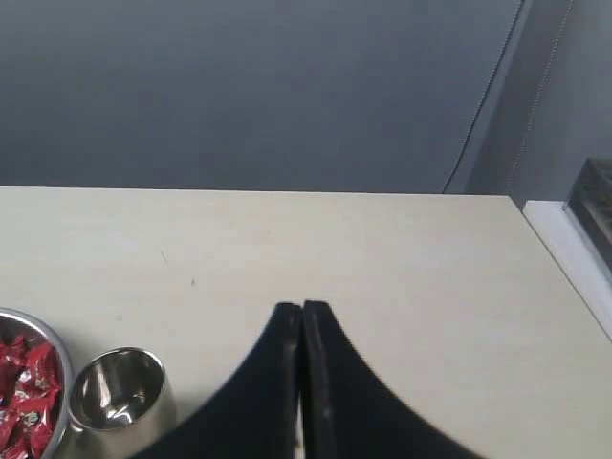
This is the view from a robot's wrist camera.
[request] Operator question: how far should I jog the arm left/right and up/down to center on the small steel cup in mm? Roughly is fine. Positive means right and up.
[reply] [-142, -203]
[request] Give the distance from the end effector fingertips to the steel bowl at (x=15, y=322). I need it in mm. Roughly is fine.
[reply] 411
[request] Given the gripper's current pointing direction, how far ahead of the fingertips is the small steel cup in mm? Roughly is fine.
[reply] 200
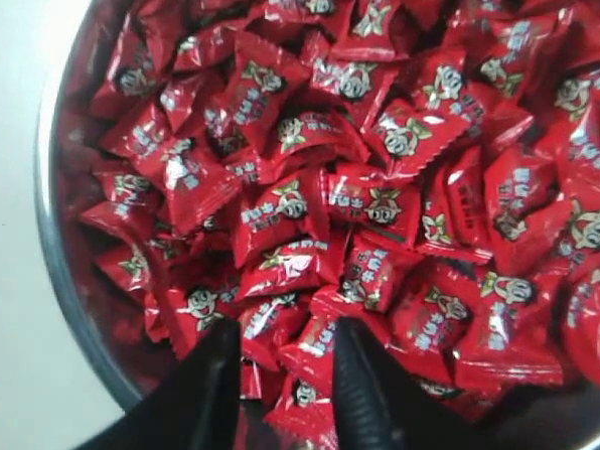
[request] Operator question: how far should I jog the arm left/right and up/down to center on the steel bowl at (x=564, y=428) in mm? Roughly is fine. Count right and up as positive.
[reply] [75, -28]
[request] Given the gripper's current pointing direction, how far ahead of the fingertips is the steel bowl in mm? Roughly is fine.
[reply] 5
